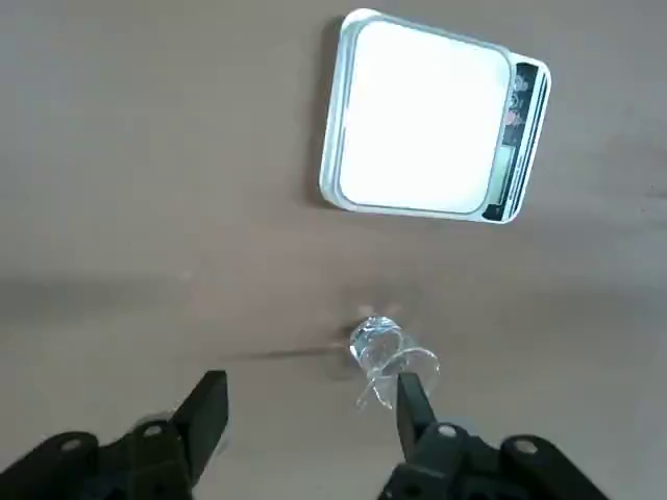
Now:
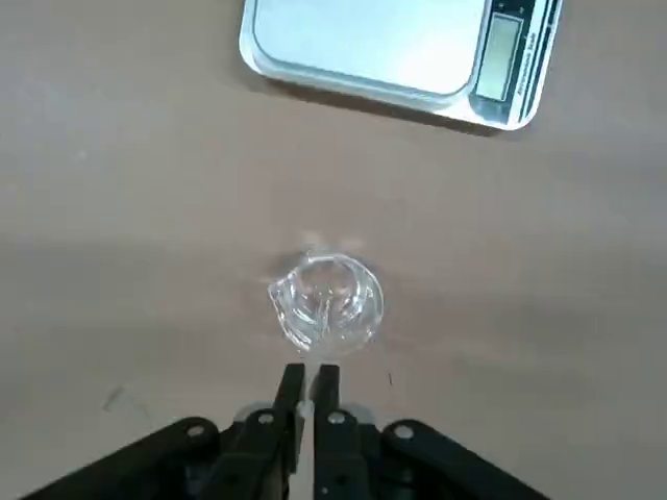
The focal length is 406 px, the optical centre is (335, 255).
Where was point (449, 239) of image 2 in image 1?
[458, 296]
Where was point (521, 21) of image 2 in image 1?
[513, 148]
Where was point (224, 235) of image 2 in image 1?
[303, 320]
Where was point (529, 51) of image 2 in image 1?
[518, 169]
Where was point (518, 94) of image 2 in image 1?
[509, 199]
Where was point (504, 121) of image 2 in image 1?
[500, 217]
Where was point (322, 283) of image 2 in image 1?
[375, 342]
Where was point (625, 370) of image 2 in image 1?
[559, 358]
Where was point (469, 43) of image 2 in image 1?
[485, 175]
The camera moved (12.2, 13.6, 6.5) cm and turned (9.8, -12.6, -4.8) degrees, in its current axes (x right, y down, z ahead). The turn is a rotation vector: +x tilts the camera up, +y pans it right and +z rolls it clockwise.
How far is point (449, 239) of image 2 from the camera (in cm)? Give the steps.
Match in image 1: (458, 296)
Lens distortion: small
With the camera's turn undone = (458, 296) rotated by (-9.8, 12.6, 4.8) degrees = (564, 392)
Shift in y = 392 − 239 = 153 px
Pixels from centre = 392 − 255 = 137 px
Depth = (focal length × move down − pixels from centre × move ahead) / shift = (406 × 13.6 − 137 × 6.5) / 153 = (5521.6 − 890.5) / 153 = 4631.1 / 153 = 30.3 cm
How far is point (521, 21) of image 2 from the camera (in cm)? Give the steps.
Match in image 1: (513, 148)
Lens distortion: small
With the camera's turn undone = (513, 148) rotated by (-9.8, 12.6, 4.8) degrees = (632, 231)
Shift in y = 231 − 21 = 210 px
Pixels from centre = 231 − 255 = -24 px
Depth = (focal length × move down − pixels from centre × move ahead) / shift = (406 × 13.6 − (-24) × 6.5) / 210 = (5521.6 − (-156)) / 210 = 5677.6 / 210 = 27.0 cm
